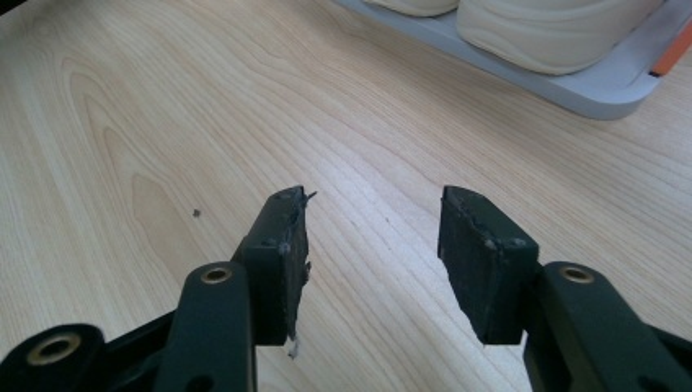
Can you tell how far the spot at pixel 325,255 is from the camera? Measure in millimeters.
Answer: It's about 182 mm away.
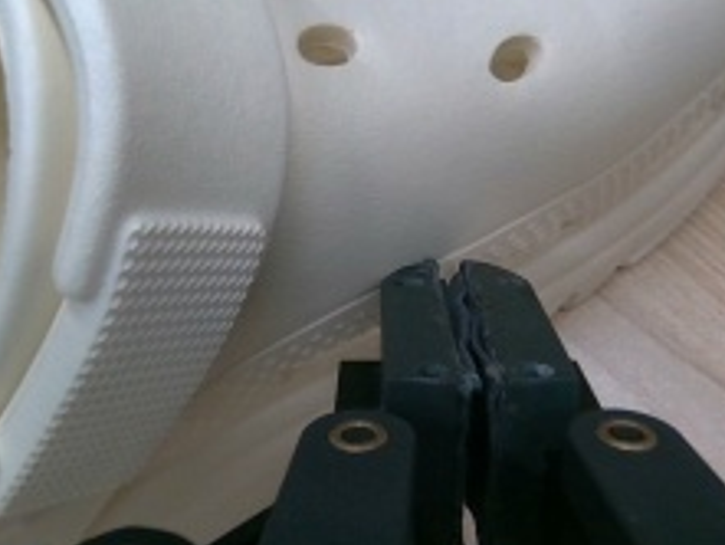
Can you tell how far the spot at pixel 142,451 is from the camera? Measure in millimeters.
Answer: It's about 67 mm away.
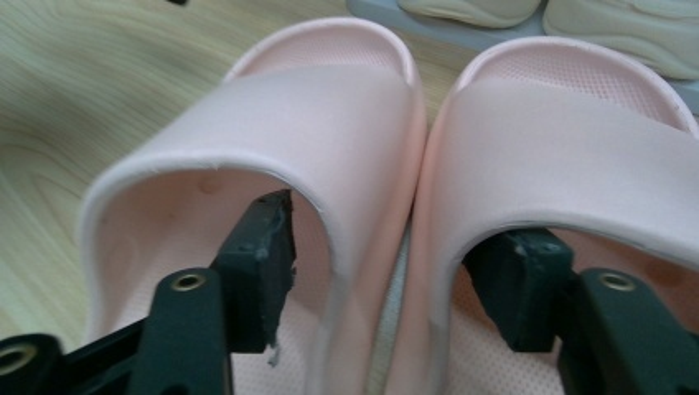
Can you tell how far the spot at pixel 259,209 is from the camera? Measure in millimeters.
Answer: It's about 86 mm away.
